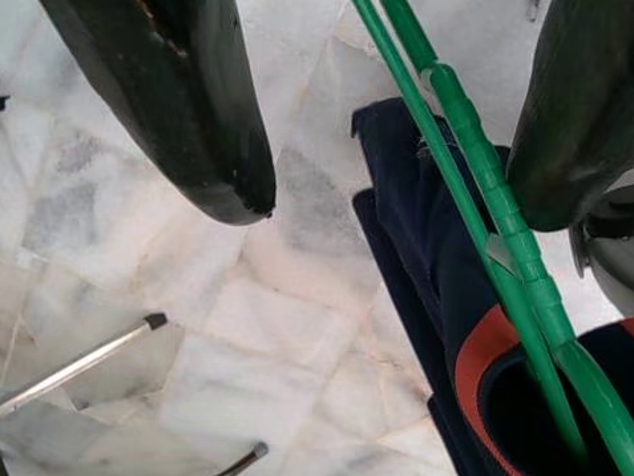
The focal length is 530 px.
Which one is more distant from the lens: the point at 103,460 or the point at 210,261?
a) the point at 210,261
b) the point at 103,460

b)

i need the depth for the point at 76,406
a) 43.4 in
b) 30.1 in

a)

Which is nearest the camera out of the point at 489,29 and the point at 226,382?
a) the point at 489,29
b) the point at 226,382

a)

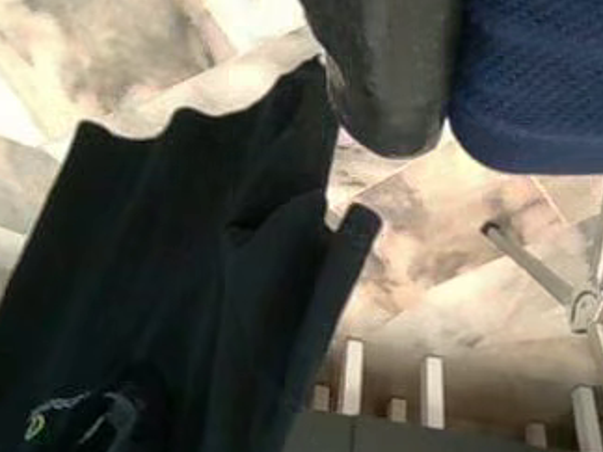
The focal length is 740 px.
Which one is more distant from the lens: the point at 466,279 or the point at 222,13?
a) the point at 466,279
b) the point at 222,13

a)

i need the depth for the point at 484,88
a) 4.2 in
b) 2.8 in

b)

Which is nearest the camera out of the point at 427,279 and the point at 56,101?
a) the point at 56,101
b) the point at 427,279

a)

